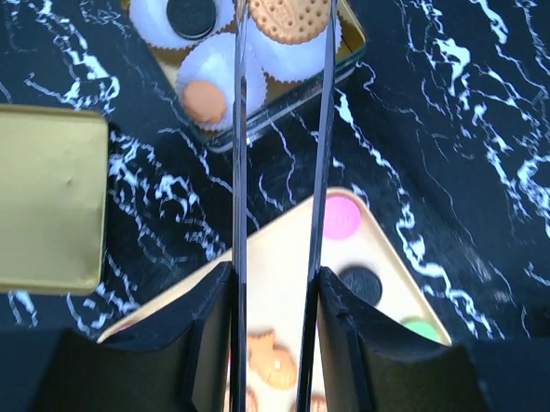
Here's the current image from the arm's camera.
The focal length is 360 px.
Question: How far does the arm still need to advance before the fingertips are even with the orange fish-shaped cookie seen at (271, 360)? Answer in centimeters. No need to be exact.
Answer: Around 5 cm forward.

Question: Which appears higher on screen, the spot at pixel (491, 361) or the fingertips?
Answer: The fingertips are higher in the 2D image.

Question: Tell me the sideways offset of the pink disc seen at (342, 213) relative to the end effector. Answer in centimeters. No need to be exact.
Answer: 6 cm right.

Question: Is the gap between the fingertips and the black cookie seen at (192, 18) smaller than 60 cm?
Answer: yes

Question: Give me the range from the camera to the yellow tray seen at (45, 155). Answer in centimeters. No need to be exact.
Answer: That's 35 cm.

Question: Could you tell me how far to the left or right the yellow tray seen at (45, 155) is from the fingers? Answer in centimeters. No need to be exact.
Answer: 23 cm left, approximately.

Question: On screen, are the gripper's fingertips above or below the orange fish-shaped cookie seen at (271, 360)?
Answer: The gripper's fingertips appear above the orange fish-shaped cookie seen at (271, 360) in the picture.

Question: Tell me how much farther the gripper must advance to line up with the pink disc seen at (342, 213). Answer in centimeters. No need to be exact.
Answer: 16 cm from the fingertips.

